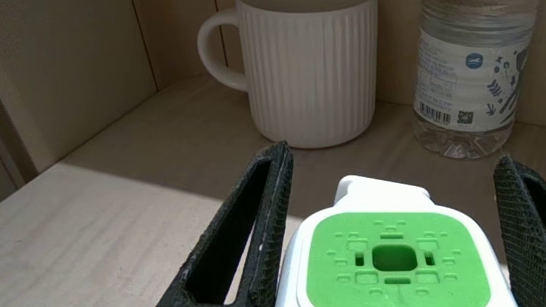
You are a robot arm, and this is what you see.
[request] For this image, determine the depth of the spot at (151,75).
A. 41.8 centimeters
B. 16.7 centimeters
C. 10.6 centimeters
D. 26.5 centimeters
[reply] A
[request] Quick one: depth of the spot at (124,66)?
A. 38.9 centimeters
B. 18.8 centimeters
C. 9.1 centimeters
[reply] A
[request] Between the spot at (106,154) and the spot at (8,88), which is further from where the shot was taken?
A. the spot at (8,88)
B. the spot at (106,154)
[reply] B
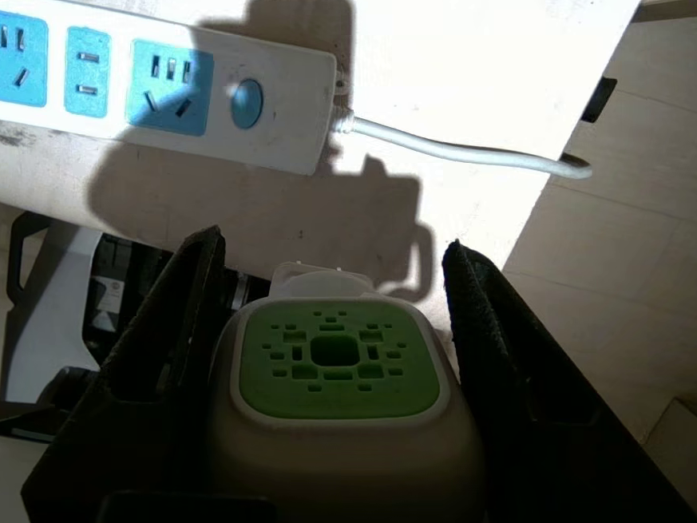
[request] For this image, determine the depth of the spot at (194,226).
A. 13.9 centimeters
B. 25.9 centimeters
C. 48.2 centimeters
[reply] B
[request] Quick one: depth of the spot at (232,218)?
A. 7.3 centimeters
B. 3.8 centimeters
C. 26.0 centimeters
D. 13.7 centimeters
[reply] C
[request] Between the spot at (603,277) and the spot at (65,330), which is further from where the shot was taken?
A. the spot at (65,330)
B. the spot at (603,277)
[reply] B
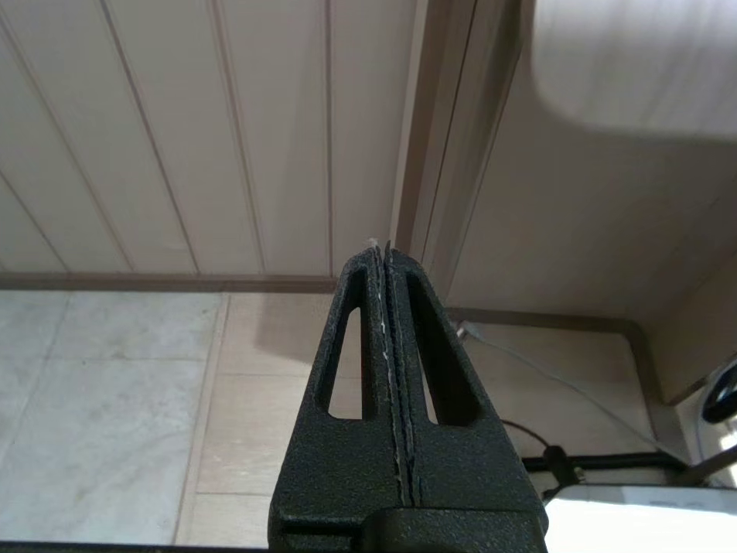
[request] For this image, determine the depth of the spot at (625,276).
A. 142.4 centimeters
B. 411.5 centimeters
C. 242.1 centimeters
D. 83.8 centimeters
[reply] D
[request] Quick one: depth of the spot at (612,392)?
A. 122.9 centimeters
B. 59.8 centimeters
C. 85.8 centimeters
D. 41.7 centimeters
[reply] C
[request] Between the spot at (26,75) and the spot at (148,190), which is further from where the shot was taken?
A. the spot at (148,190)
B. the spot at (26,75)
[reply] A
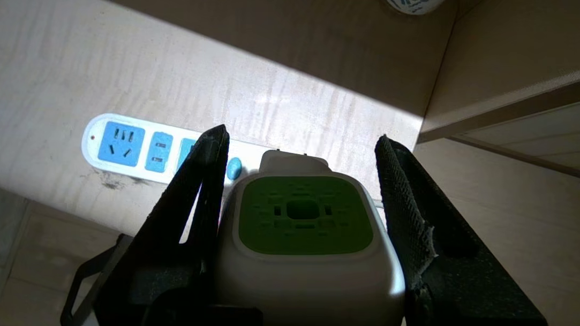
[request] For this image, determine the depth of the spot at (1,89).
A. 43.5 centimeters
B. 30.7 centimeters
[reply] B
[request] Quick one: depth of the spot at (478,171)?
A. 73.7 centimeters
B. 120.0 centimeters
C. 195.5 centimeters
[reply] B
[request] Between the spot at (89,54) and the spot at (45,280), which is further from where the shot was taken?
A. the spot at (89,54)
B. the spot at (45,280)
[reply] B
